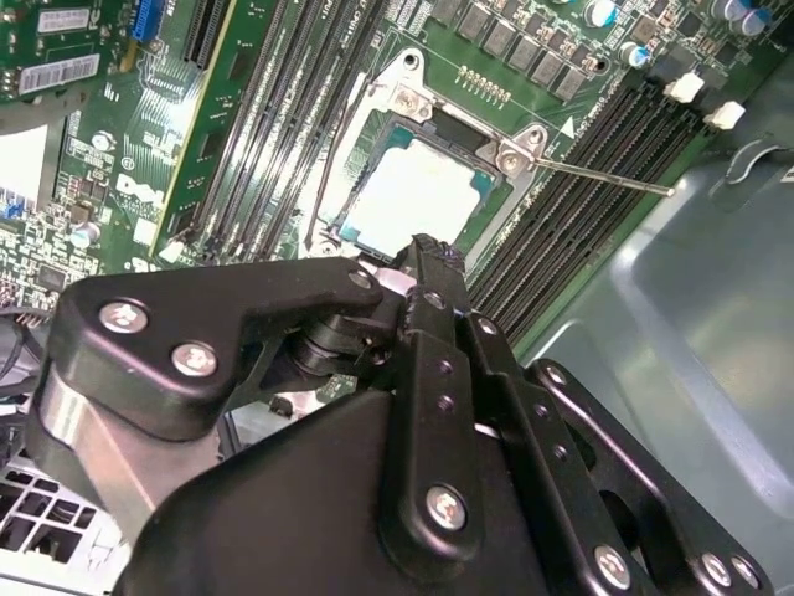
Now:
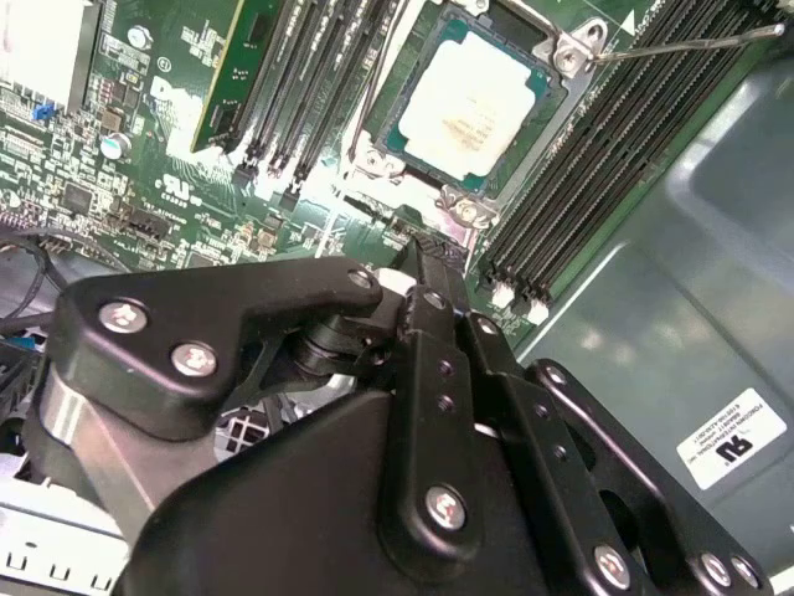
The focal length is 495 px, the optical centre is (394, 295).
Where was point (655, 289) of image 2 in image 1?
[595, 376]
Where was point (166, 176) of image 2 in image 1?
[135, 259]
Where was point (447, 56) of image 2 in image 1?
[393, 160]
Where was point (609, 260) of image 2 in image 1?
[558, 336]
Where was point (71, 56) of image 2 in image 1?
[39, 157]
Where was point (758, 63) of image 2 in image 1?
[693, 163]
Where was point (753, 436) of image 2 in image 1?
hidden
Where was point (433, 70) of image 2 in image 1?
[381, 172]
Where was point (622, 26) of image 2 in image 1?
[561, 130]
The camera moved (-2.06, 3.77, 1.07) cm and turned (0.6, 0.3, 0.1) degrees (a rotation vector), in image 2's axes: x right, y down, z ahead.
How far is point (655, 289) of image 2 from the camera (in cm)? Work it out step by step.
In image 1: (595, 376)
Lens distortion: small
With the camera's turn undone = (595, 376) rotated by (-0.6, -0.3, -0.1) degrees = (592, 381)
Disparity in y = 381 − 289 = 92 px
Pixels from centre = 381 − 295 = 86 px
Depth = (focal length × move down − pixels from centre × move ahead) ÷ disparity = (495 × 3.77 − 86 × 1.07) ÷ 92 = (1866.15 − 92.02) ÷ 92 = 1774.13 ÷ 92 = 19.3 cm
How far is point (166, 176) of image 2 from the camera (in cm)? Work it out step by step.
In image 1: (135, 259)
Lens distortion: small
With the camera's turn undone = (135, 259) rotated by (-0.6, -0.3, -0.1) degrees = (132, 265)
Disparity in y = 265 − 176 = 89 px
Pixels from centre = 265 − 295 = -30 px
Depth = (focal length × move down − pixels from centre × move ahead) ÷ disparity = (495 × 3.77 − (-30) × 1.07) ÷ 89 = (1866.15 − (-32.1)) ÷ 89 = 1898.25 ÷ 89 = 21.3 cm
